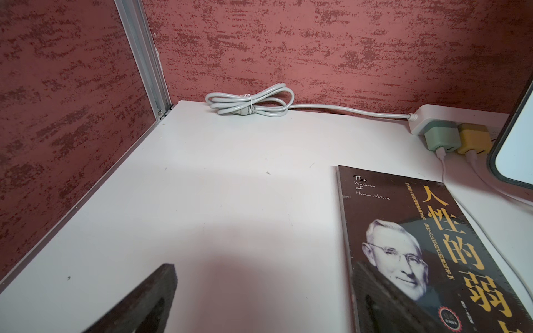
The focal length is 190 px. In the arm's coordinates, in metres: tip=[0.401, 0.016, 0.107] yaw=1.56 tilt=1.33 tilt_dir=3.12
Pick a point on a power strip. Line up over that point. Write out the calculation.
Power strip: pixel (430, 112)
Spot straight below the gripper: (258, 320)
Gap right in the picture ~ 0.305 m
Gap up in the picture ~ 0.276 m
Picture right, in the arm's axes = (cos(yaw), sin(yaw)) = (cos(1.56), sin(1.56)) = (0.011, 1.000)
Picture up, in the arm's axes = (-sin(yaw), cos(yaw)) = (-1.000, 0.011)
Move = gap right * picture right + gap up * picture up = 0.305 * (0.011, 1.000) + 0.276 * (-1.000, 0.011) = (-0.273, 0.308) m
Goal = tip + move = (0.401, 0.016) + (-0.273, 0.308) = (0.128, 0.324) m
Length of the move = sqrt((-0.273)**2 + 0.308**2) = 0.412 m
Lined up before the move (within 0.02 m)? 0.412 >= 0.02, so no
